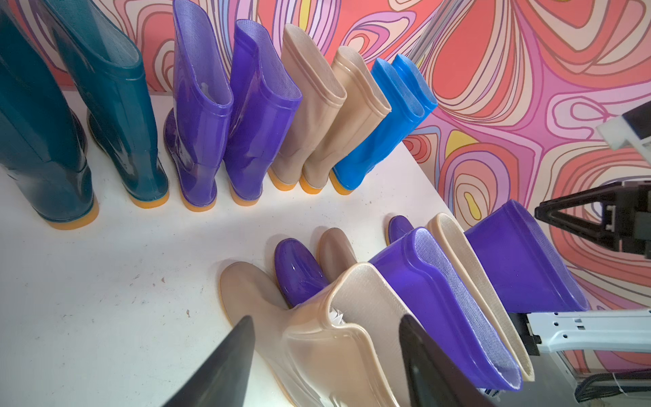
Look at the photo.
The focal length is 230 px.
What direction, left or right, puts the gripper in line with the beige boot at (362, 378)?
Right

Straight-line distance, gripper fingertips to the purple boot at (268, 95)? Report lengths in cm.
25.2 cm

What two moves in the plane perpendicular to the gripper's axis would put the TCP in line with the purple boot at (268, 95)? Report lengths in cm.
7.0 cm left, 7.0 cm up

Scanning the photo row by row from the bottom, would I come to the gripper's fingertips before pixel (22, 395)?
No

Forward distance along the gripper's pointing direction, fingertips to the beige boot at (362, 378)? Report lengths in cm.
3.6 cm

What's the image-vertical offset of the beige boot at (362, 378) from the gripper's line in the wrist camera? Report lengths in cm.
10.6 cm down

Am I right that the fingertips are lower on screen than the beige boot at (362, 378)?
No

